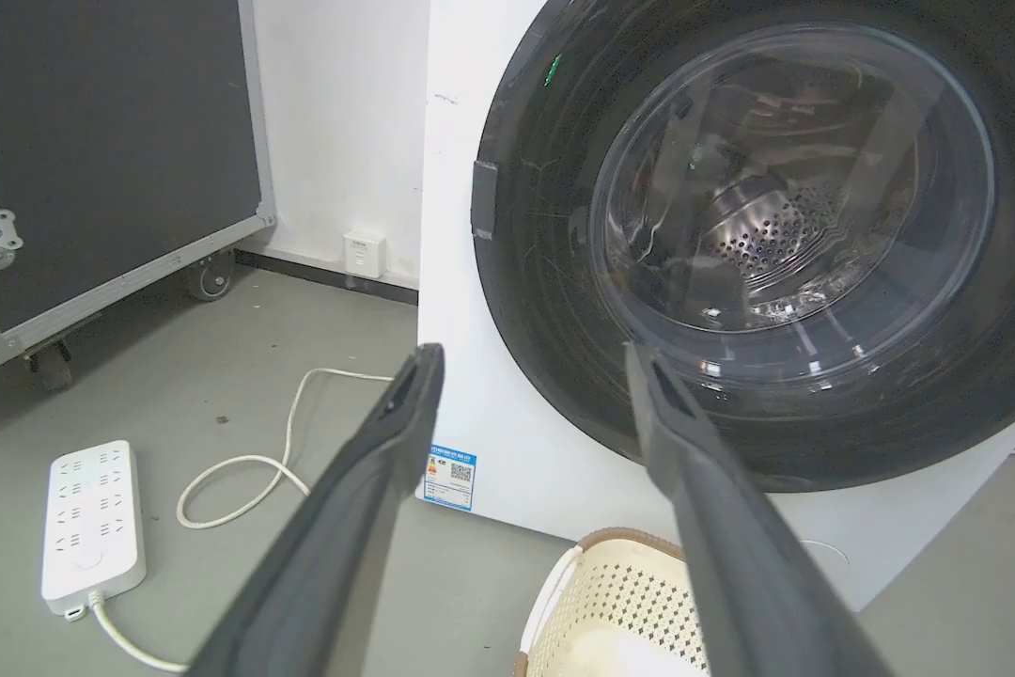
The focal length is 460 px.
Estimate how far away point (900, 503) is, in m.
0.479
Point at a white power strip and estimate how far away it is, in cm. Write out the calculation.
Location: (94, 527)
Edges: (43, 535), (142, 525)
Apparent span = √((142 − 43)² + (535 − 525)²) = 100 px
Real span ≈ 11.2 cm
Distance from the camera = focal length × real span / apparent span = 460 × 11.2 / 100 = 51.5 cm
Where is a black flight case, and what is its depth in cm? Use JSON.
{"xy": [84, 140], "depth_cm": 64.2}
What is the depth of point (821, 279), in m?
0.422
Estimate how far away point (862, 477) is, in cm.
40.4
